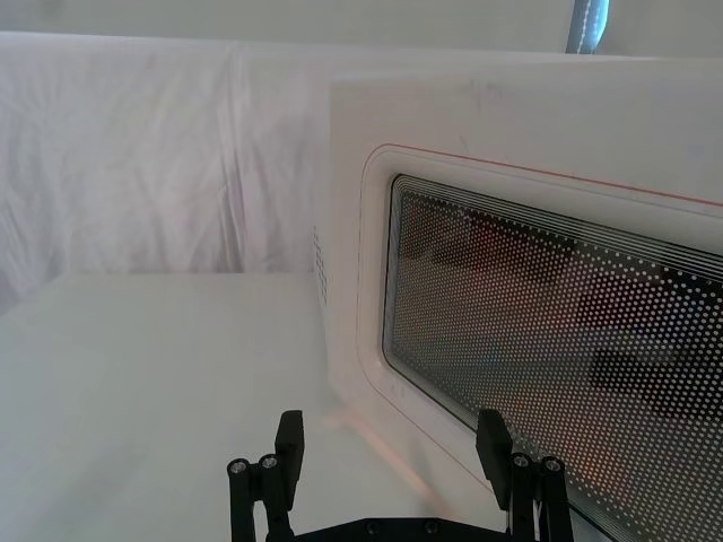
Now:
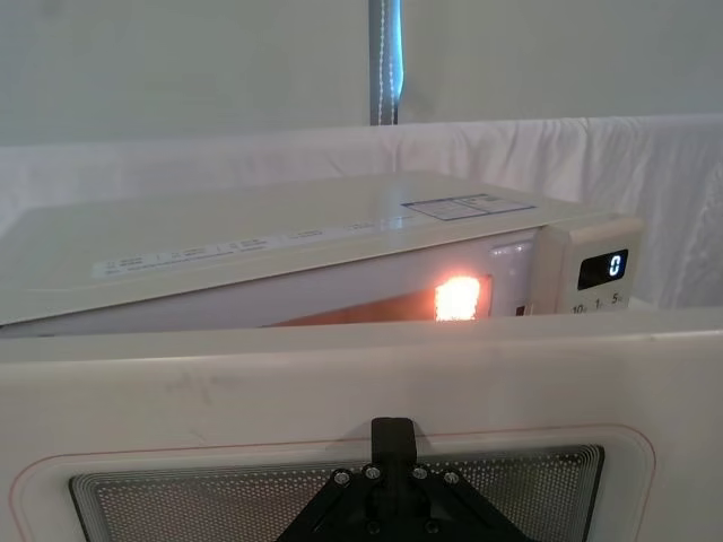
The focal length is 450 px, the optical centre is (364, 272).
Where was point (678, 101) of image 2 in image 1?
out of view
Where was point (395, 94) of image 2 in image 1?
[596, 38]
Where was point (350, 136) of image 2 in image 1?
[559, 59]
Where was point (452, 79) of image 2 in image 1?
[658, 30]
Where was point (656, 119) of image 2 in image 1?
out of view
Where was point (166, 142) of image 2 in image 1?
[405, 49]
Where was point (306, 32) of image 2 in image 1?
out of view
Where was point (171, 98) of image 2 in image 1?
[391, 31]
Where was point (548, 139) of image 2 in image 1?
out of view
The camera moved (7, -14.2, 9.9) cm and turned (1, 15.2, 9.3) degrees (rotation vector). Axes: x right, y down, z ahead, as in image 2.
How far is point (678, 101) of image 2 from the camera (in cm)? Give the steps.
Same point in image 1: out of view, so can't triangulate
Depth by eye ≈ 112.5 cm
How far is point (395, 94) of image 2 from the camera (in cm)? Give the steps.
Same point in image 1: (596, 38)
Lens distortion: small
Corrected for the turn = (596, 38) rotated by (-1, -15.2, -9.3) degrees = (424, 44)
Disparity in y = 44 - 94 = -50 px
Pixels from centre = 44 - 272 = -228 px
Depth = (focal length · move down - pixels from centre · move ahead) / disparity = (450 · (-14.2) - (-228) · 9.9) / (-50) = (-6390 - (-2257.2)) / (-50) = -4132.8 / (-50) = 82.7 cm
